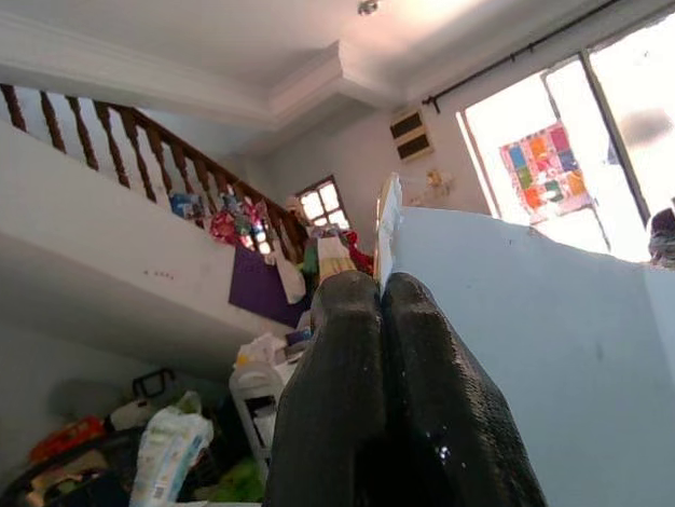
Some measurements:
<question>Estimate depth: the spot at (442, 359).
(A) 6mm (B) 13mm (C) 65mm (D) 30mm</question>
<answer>(C) 65mm</answer>
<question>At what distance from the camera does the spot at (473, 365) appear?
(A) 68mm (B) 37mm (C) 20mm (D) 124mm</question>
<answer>(A) 68mm</answer>
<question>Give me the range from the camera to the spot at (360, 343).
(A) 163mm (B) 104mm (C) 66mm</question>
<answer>(C) 66mm</answer>
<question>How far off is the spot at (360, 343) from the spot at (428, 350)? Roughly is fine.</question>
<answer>10mm</answer>
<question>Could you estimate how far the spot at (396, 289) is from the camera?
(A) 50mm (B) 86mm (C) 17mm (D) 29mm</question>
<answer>(B) 86mm</answer>
